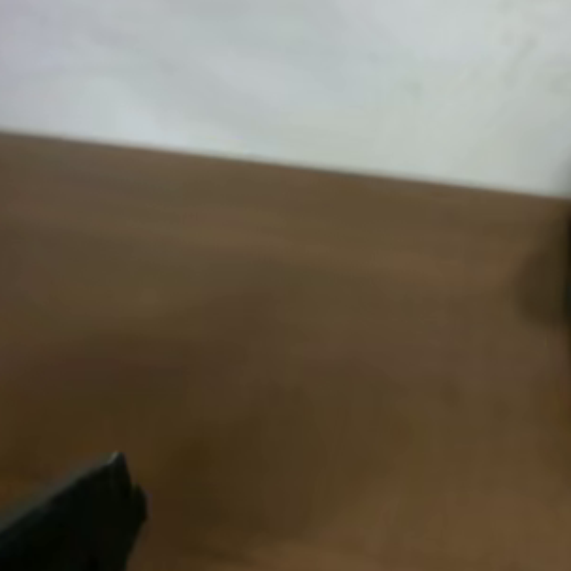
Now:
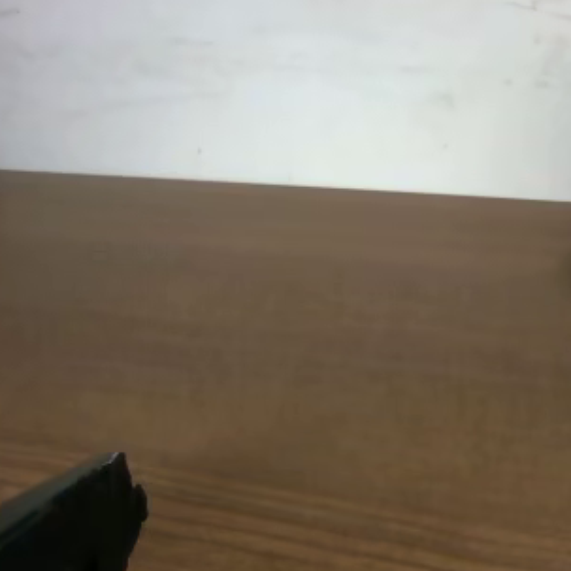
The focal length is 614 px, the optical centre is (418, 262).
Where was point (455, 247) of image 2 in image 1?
[414, 249]
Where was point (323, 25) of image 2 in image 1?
[286, 6]
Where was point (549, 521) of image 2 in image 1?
[467, 566]
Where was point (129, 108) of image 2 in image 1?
[86, 73]
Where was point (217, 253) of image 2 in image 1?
[181, 248]
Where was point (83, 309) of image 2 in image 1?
[52, 315]
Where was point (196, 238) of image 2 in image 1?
[161, 227]
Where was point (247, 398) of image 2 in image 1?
[208, 427]
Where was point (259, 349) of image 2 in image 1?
[220, 369]
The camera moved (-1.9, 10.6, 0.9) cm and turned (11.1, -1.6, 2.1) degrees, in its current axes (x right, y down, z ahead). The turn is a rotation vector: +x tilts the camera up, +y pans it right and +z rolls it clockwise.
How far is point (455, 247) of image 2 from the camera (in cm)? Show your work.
In image 1: (414, 249)
Lens distortion: small
With the camera's turn undone = (414, 249) rotated by (-11.1, 1.6, -2.1) degrees = (433, 369)
Disparity in y = 369 - 247 = 122 px
Pixels from centre = 369 - 262 = 107 px
Depth = (focal length * move down - pixels from centre * move ahead) / disparity = (614 * 10.6 - 107 * 0.9) / 122 = (6508.4 - 96.3) / 122 = 6412.1 / 122 = 52.6 cm
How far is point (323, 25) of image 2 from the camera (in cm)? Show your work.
In image 1: (286, 6)
Lens distortion: small
With the camera's turn undone = (286, 6) rotated by (-11.1, 1.6, -2.1) degrees = (304, 142)
Disparity in y = 142 - 25 = 117 px
Pixels from centre = 142 - 262 = -120 px
Depth = (focal length * move down - pixels from centre * move ahead) / disparity = (614 * 10.6 - (-120) * 0.9) / 117 = (6508.4 - (-108)) / 117 = 6616.4 / 117 = 56.6 cm
